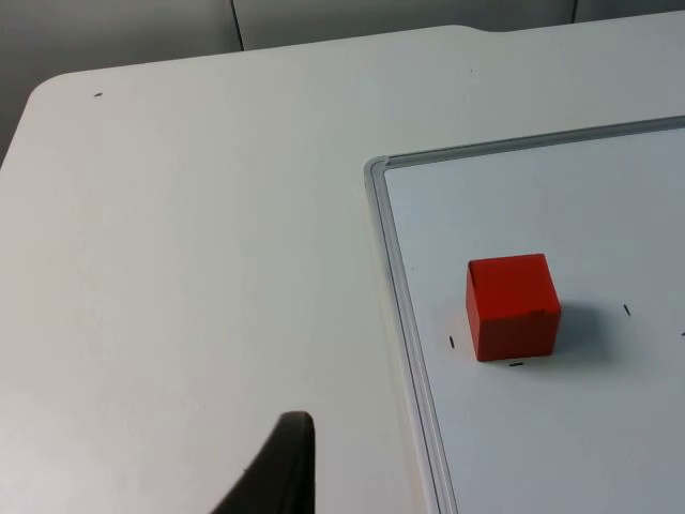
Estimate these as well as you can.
What is the distance between the camera and the spot at pixel (x=274, y=247)? Use millimeters. Leave out the unit.
542
How far does the spot at pixel (x=528, y=194) sit from the spot at pixel (x=617, y=273)? Use millimeters. Leave out the unit.
104
Determine the additional camera distance of the spot at pixel (x=232, y=18) over the spot at pixel (x=617, y=273). Use millimeters. Leave out the unit.
291
